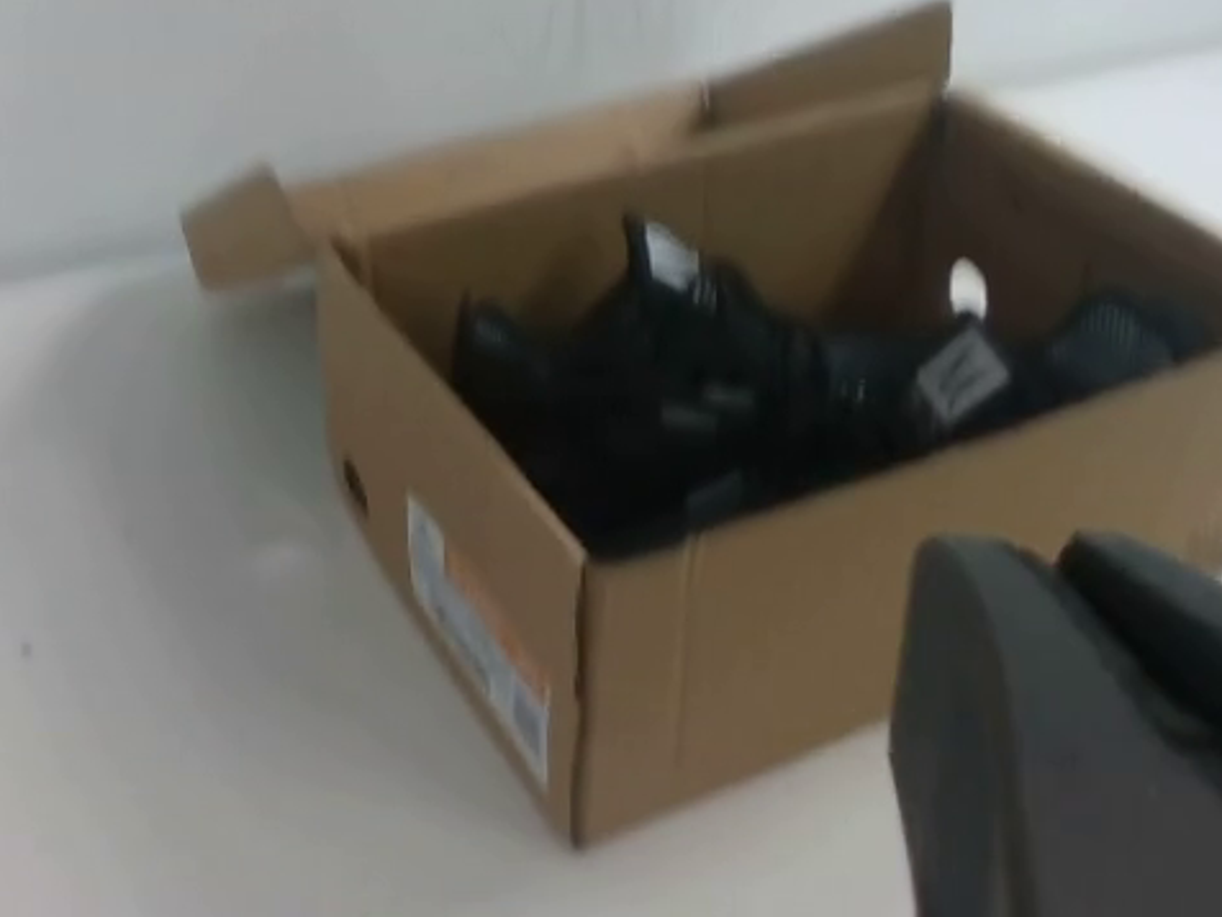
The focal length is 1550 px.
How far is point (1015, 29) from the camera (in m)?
0.999
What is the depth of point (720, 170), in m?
0.686
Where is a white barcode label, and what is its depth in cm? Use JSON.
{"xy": [471, 622], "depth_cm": 55.6}
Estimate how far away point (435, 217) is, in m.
0.627
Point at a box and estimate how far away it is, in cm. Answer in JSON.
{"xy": [640, 684], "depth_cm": 49.3}
